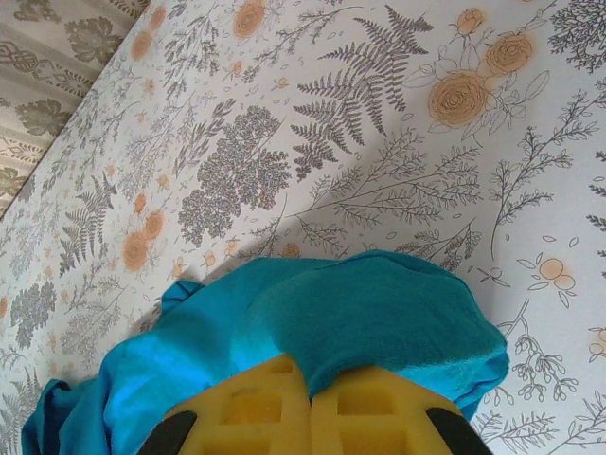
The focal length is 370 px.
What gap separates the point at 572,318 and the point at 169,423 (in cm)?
23.1

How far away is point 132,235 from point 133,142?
116 mm

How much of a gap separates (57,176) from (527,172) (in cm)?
59.2

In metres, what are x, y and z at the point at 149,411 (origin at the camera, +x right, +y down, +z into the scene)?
(-0.138, 0.162, 0.322)

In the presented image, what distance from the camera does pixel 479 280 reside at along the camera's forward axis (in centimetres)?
23.7

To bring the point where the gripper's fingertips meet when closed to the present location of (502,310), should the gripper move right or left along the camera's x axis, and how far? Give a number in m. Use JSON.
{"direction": "right", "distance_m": 0.121}

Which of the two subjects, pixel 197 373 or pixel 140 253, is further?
pixel 140 253

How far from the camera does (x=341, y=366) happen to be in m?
0.08

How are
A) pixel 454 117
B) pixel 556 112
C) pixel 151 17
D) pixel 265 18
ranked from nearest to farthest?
pixel 556 112 → pixel 454 117 → pixel 265 18 → pixel 151 17

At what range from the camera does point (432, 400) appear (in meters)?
0.07

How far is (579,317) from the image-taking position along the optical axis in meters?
0.21

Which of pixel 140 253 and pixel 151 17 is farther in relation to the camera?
pixel 151 17

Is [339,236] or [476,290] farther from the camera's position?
[339,236]

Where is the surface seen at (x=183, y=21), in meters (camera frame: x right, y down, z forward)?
(-0.145, -0.243, 0.432)

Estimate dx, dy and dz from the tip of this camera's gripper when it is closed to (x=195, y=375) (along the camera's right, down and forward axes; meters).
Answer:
(-0.087, 0.081, 0.195)

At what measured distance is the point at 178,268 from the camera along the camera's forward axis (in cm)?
38.1

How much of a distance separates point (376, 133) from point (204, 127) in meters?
0.19

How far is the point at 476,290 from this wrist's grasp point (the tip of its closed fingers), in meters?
0.18

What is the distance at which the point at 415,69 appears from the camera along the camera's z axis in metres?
0.28

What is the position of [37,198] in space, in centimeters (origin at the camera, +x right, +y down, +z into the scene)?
(-41.1, -4.4, 56.0)

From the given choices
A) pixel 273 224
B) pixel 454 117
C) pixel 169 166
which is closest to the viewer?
pixel 454 117

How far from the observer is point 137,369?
1.070ft

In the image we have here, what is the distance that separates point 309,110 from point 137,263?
10.12 inches

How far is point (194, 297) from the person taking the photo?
32.1cm

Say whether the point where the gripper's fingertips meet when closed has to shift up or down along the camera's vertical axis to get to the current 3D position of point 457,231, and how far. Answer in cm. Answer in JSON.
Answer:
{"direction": "up", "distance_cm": 3.3}

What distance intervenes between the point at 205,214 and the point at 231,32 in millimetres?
194

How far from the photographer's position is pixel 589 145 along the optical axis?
0.22m
